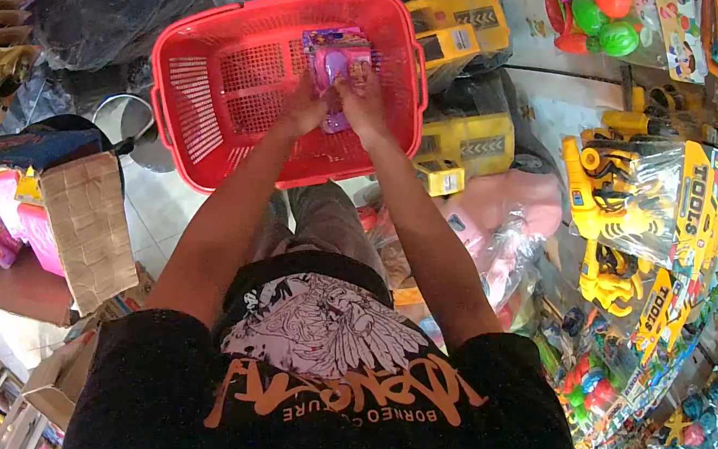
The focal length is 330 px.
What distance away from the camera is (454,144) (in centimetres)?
101.0

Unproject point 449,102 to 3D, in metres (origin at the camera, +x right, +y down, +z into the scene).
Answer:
(0.304, -0.384, 0.997)

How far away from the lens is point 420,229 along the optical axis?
16.38 inches

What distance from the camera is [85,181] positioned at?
37.5cm

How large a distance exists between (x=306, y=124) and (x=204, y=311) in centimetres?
30.3

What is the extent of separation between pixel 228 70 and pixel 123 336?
0.56 m

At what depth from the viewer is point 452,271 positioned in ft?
1.27

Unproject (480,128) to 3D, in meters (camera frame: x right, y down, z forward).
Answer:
(0.398, -0.298, 0.992)

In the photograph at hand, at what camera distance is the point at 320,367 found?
29.0 cm

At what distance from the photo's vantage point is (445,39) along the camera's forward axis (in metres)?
0.73

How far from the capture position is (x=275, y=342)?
31.7 cm

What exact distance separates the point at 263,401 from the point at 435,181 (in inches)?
33.66

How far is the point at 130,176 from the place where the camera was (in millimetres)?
1202

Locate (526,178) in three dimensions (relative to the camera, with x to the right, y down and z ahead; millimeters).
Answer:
(602, -153, 1071)

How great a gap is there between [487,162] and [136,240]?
154.2 centimetres

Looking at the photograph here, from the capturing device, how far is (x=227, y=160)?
613mm
